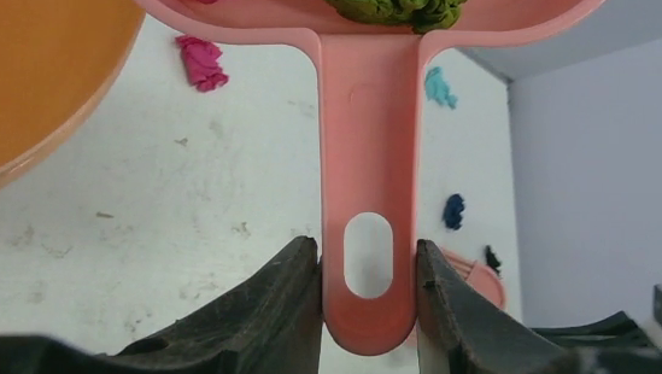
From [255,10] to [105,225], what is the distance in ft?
1.036

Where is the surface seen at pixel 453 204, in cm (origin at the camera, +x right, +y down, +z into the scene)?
(18.0, 2.6, 74.5)

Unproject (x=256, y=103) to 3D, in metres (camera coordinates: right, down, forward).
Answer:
(-0.073, -0.084, 0.533)

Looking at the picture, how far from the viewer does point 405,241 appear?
13.4 centimetres

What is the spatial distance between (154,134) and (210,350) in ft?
1.329

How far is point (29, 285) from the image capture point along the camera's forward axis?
1.209 ft

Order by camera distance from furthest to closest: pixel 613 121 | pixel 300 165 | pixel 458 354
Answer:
1. pixel 613 121
2. pixel 300 165
3. pixel 458 354

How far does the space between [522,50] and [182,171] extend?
2.229 feet

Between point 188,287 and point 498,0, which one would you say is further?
point 188,287

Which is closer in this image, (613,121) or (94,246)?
(94,246)

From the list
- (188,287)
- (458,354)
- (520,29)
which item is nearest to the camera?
(458,354)

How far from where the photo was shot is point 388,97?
13.0 cm

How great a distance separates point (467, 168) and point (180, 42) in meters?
0.496

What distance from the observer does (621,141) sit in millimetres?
857

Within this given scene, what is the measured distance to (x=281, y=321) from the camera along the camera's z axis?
8.9cm

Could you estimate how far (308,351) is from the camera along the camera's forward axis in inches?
4.32

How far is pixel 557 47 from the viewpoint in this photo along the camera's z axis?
87.9 centimetres

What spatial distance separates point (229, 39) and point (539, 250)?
911mm

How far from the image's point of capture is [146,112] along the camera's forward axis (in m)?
0.448

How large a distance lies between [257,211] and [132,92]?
153 millimetres

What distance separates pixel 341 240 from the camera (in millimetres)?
132

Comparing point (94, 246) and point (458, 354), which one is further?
point (94, 246)

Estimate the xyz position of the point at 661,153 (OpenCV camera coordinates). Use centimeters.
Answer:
(54.5, -5.5, 80.6)
